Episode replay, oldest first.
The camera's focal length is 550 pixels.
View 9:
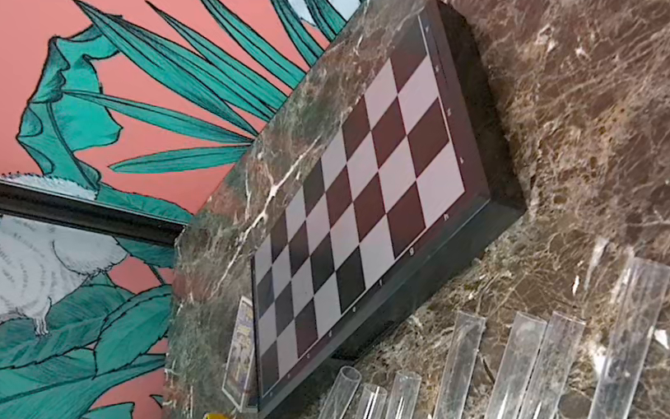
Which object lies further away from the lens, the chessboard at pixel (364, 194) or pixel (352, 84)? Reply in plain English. Between pixel (352, 84) and the chessboard at pixel (364, 194), the one that lies farther from the camera is pixel (352, 84).
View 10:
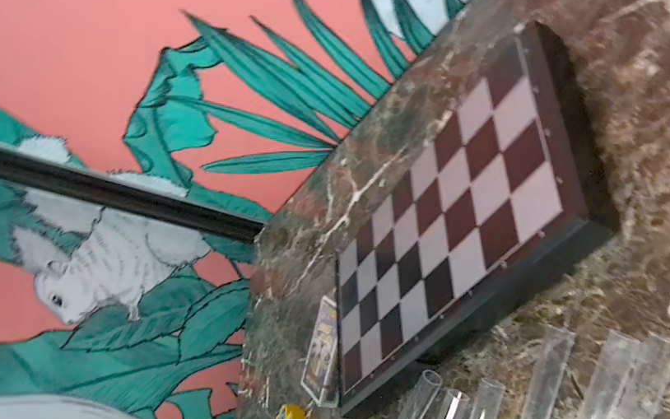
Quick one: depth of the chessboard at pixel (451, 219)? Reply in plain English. The depth of the chessboard at pixel (451, 219) is 37.1 centimeters.
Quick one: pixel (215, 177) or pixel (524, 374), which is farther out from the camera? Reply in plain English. As for pixel (524, 374) and pixel (215, 177), the farther away is pixel (215, 177).
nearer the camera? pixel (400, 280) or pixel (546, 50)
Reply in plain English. Of pixel (400, 280) and pixel (546, 50), the lower depth value goes to pixel (546, 50).
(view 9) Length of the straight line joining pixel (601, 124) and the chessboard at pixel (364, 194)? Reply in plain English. The chessboard at pixel (364, 194) lies at a distance from pixel (601, 124) of about 16.5 centimeters.
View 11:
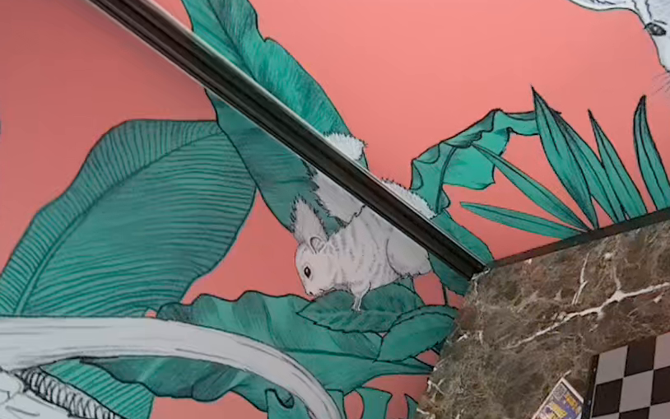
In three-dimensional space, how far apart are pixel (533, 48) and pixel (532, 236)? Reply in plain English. Pixel (533, 48) and pixel (532, 236) are 31.2 centimeters apart.
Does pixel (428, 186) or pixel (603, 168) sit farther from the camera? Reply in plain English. In this photo, of pixel (428, 186) and pixel (603, 168), the more distant one is pixel (428, 186).
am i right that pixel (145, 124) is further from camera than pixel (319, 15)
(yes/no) Yes.
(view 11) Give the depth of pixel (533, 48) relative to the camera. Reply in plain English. The camera depth at pixel (533, 48) is 53.5 centimeters.
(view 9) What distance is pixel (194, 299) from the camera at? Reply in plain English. Pixel (194, 299) appears at a camera distance of 76.6 centimeters.
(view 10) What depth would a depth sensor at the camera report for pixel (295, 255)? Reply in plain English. The distance from the camera to pixel (295, 255) is 73.8 centimeters.
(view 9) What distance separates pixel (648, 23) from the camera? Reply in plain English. The picture puts pixel (648, 23) at a depth of 23.4 centimeters.
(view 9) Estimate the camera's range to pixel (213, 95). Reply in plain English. The depth of pixel (213, 95) is 68.9 centimeters.
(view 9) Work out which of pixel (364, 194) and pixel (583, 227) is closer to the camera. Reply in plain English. Checking pixel (364, 194) against pixel (583, 227), the one with less depth is pixel (583, 227).
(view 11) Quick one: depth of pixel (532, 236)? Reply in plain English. The z-distance from the camera to pixel (532, 236) is 77.3 centimeters.
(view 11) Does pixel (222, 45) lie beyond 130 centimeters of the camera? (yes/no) No.
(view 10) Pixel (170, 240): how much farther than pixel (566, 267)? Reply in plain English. Along the depth axis, pixel (170, 240) lies beyond pixel (566, 267) by 64.5 centimeters.
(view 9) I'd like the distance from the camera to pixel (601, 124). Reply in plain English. The picture puts pixel (601, 124) at a depth of 24.4 centimeters.
